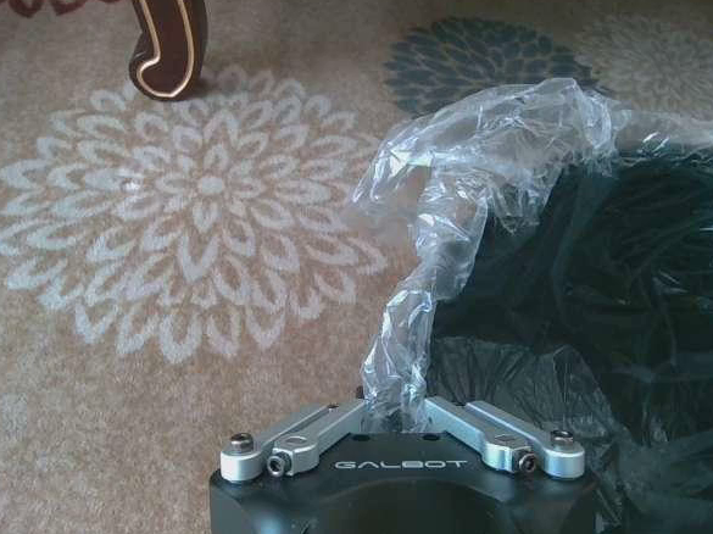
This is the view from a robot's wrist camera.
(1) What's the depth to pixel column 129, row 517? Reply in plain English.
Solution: I'd estimate 381 mm.
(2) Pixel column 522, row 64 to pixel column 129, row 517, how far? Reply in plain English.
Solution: That's roughly 811 mm.
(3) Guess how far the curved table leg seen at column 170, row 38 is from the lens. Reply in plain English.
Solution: The camera is 563 mm from the curved table leg seen at column 170, row 38.
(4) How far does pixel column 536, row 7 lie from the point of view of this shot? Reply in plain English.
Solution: It's about 888 mm away.
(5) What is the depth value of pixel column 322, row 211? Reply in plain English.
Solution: Depth: 573 mm.
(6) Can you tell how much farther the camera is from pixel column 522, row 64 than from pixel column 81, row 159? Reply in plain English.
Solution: Pixel column 522, row 64 is 222 mm farther back.
